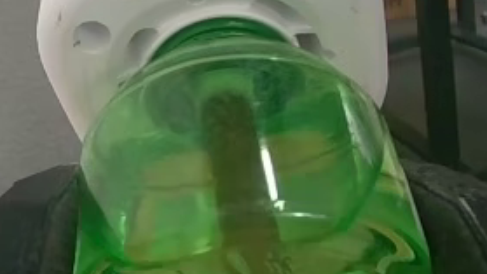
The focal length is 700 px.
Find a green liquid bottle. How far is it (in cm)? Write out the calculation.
Pixel: (252, 253)
Opposite edges: (81, 204), (412, 204)
Apparent span = 412 - 81 = 331 px
True span ≈ 3.8 cm
Depth = focal length · true span / apparent span = 700 · 3.8 / 331 = 8.0 cm
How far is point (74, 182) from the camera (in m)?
0.085
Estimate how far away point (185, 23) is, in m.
0.102
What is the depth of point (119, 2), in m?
0.100
